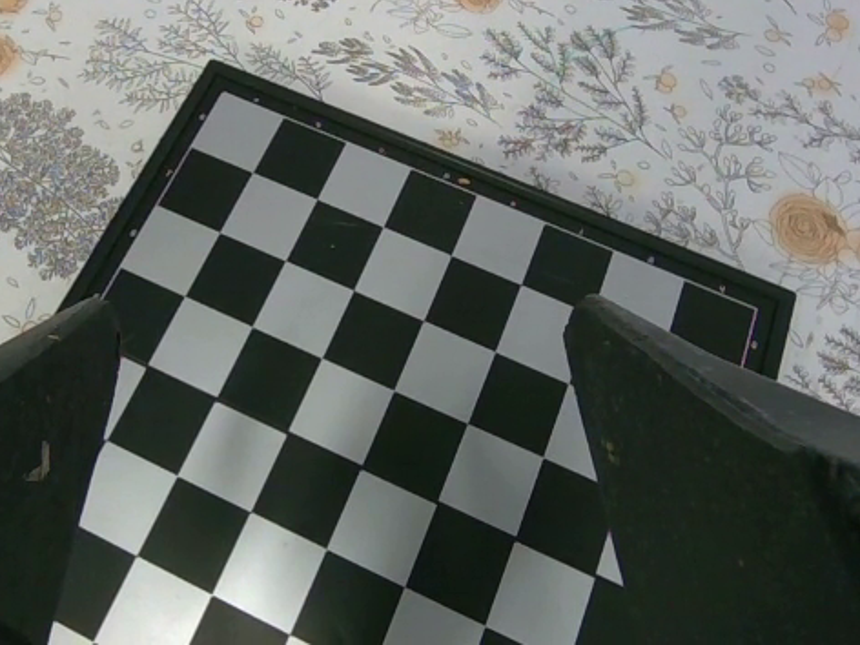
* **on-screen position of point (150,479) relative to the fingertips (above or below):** below
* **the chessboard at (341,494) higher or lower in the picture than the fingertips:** lower
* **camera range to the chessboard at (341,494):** 33.7 cm
